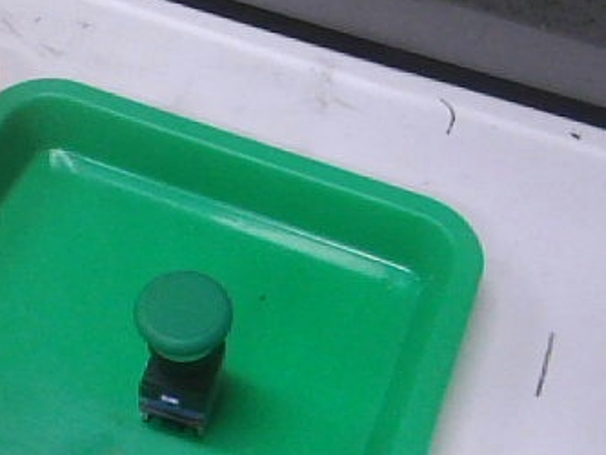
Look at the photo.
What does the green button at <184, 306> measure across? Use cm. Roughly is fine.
4
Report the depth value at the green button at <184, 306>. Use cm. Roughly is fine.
34
